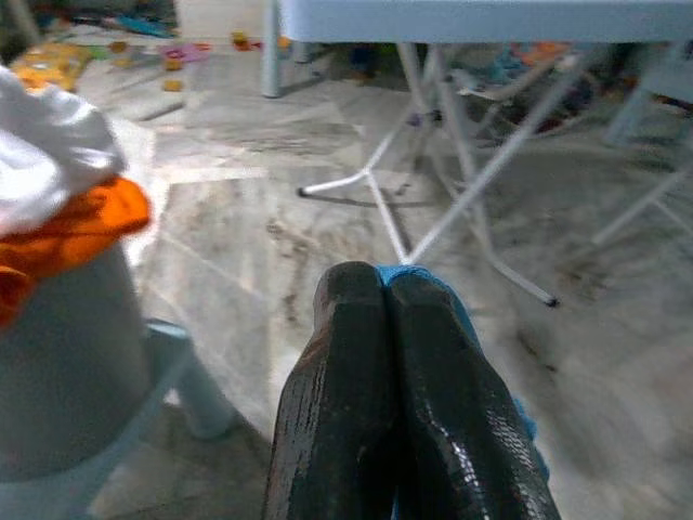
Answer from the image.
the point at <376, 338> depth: 3 inches
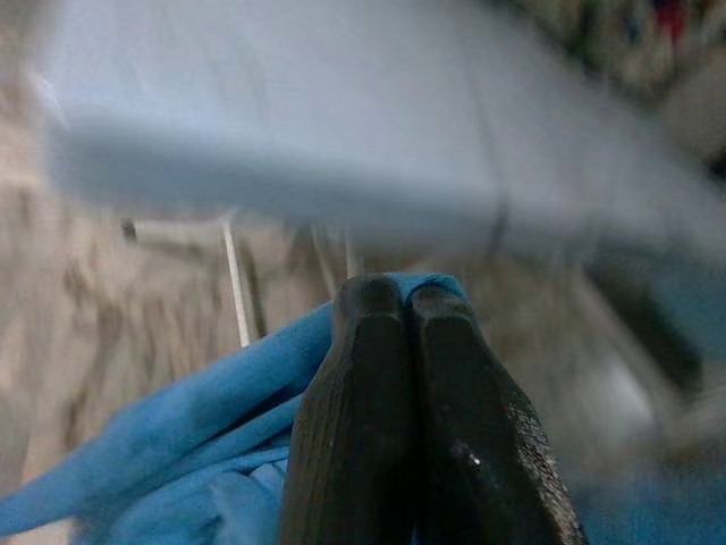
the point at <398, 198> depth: 11 inches
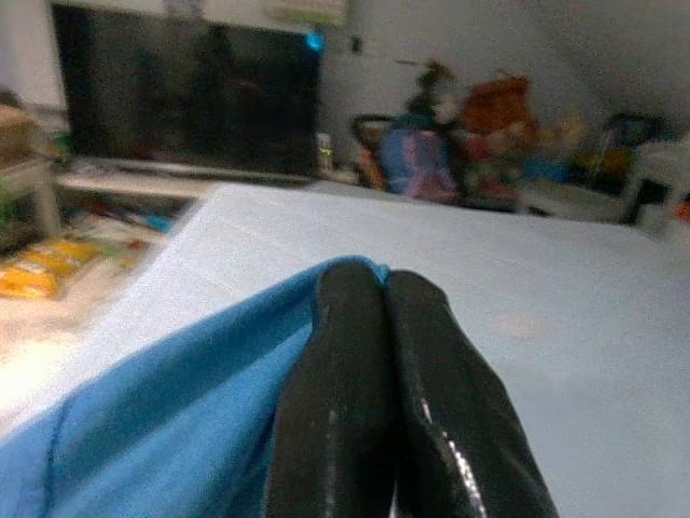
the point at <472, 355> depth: 3 inches
